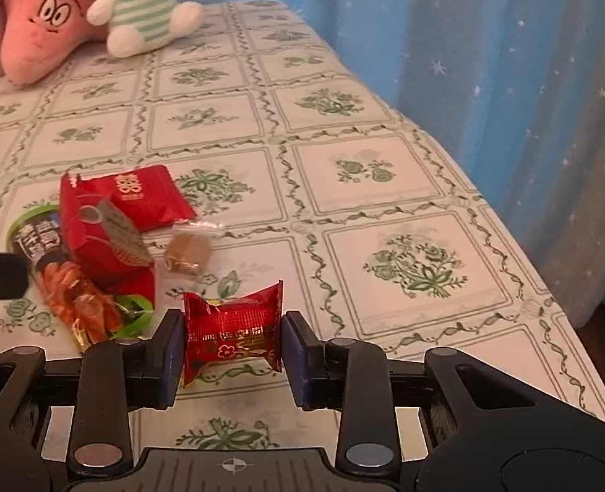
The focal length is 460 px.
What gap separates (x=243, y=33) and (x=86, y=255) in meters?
0.403

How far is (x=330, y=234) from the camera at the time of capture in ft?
0.842

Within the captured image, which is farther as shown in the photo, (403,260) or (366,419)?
(403,260)

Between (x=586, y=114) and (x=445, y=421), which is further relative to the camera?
(x=586, y=114)

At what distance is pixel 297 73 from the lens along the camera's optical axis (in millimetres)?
401

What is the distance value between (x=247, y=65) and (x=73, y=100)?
17.1 cm

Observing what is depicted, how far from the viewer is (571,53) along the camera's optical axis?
0.720m

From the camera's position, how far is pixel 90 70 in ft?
1.421

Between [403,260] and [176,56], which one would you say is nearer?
[403,260]

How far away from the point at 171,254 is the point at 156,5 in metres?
0.334

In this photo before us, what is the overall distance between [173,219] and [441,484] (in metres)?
0.227

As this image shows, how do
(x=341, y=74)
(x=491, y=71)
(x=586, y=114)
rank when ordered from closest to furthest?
(x=341, y=74)
(x=491, y=71)
(x=586, y=114)

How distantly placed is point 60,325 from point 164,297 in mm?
55

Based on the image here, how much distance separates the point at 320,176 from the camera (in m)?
0.295

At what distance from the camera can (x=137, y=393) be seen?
0.285 ft

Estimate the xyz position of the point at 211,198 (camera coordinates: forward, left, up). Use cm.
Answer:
(27.9, 5.5, 2.9)

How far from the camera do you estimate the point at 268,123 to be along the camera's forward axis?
0.336 m

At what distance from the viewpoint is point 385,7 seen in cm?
68.3

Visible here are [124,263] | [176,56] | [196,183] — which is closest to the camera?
[124,263]

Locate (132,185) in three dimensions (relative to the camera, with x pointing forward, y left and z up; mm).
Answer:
(248, 96, 34)

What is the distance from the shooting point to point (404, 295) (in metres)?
0.226

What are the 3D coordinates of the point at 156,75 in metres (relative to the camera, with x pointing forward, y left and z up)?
(0.412, 0.139, 0.165)

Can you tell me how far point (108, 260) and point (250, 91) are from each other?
23.5 cm
